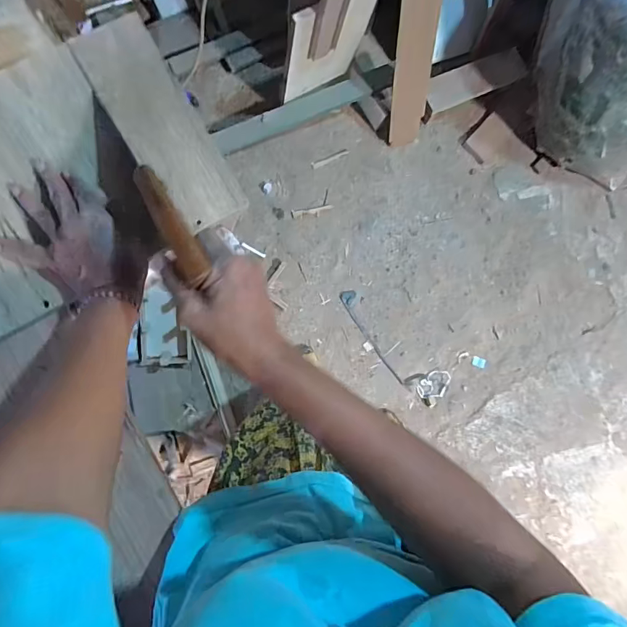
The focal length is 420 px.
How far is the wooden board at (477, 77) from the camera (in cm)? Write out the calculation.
Edges: (426, 99), (523, 61)
Physical size ~ 30.9 cm
Size in pixels = sqrt((523 - 426)**2 + (99 - 61)**2) = 104 px
Depth = focal length * physical size / size in pixels = 420 * 30.9 / 104 = 124.8 cm
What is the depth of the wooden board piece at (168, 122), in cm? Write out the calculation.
Edges: (99, 26), (219, 225)
Physical size ~ 23.1 cm
Size in pixels = sqrt((219 - 99)**2 + (225 - 26)**2) = 232 px
Depth = focal length * physical size / size in pixels = 420 * 23.1 / 232 = 41.8 cm
